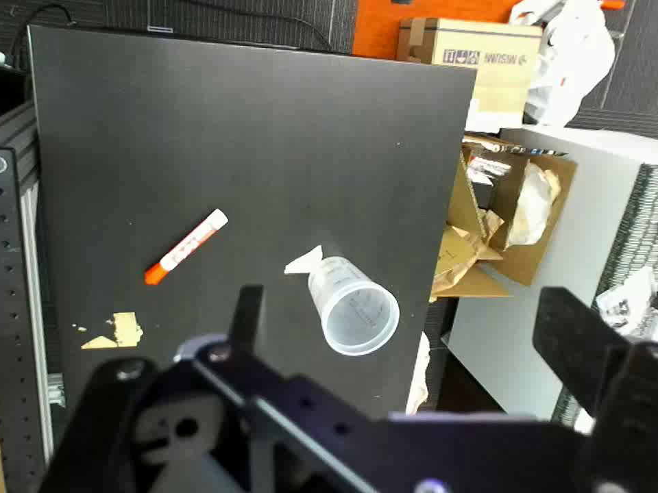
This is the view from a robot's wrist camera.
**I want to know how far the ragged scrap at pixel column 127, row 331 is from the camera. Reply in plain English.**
Roughly 625mm.

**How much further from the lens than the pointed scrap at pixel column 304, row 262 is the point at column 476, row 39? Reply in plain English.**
Just about 537mm.

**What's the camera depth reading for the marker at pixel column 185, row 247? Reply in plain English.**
I'd say 597mm.

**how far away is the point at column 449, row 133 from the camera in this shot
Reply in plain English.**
It's roughly 656mm from the lens.

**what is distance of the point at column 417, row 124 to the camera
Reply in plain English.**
636mm.

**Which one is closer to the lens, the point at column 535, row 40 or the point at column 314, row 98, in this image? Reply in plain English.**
The point at column 314, row 98 sits closer.

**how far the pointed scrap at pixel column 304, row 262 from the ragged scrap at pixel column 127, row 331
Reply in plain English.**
About 243mm, straight-line.

